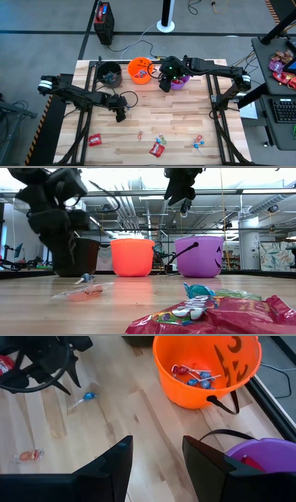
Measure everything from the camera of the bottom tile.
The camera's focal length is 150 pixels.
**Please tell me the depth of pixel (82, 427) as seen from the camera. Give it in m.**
Pixel (82, 427) sits about 0.375 m away.

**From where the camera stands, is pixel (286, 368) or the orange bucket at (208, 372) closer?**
The orange bucket at (208, 372) sits closer.

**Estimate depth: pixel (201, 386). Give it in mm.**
Depth: 367 mm.

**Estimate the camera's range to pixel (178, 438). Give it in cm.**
The camera is 34.7 cm from pixel (178, 438).

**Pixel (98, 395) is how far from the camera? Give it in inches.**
I'd estimate 15.6 in.

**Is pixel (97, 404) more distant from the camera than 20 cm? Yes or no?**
Yes

